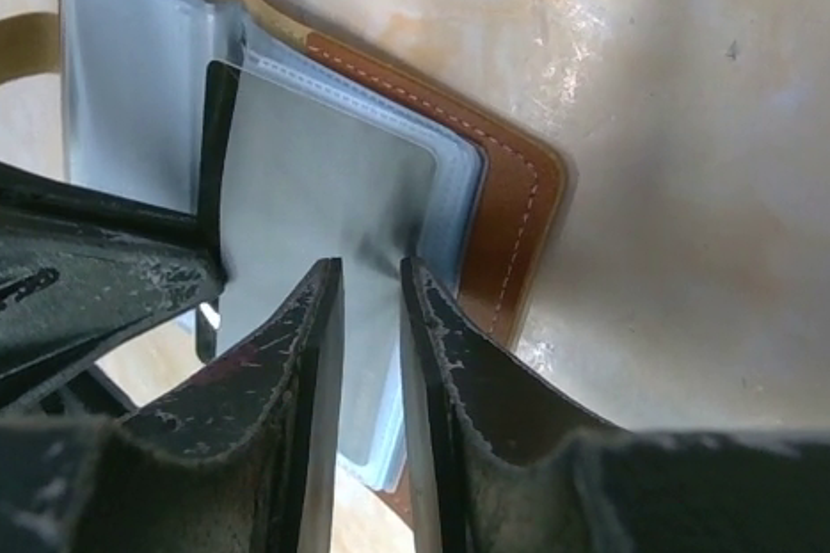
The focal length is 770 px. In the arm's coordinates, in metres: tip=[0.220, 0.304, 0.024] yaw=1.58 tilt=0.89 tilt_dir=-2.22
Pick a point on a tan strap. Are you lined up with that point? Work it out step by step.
Tan strap: pixel (7, 50)
Spot straight below the gripper: (388, 265)
Error right in the picture ≈ -0.123 m
Error up in the picture ≈ 0.027 m
Picture right, in the arm's axes = (cos(yaw), sin(yaw)) = (cos(1.58), sin(1.58)) = (-0.009, 1.000)
Picture up, in the arm's axes = (-sin(yaw), cos(yaw)) = (-1.000, -0.009)
Move = error right × picture right + error up × picture up = -0.123 × (-0.009, 1.000) + 0.027 × (-1.000, -0.009) = (-0.026, -0.123) m
Target = tip + move = (0.220, 0.304) + (-0.026, -0.123) = (0.194, 0.181) m
Distance to move = √((-0.026)² + (-0.123)²) = 0.126 m
Lined up (within 0.02 m)? 0.126 ≥ 0.02, so no
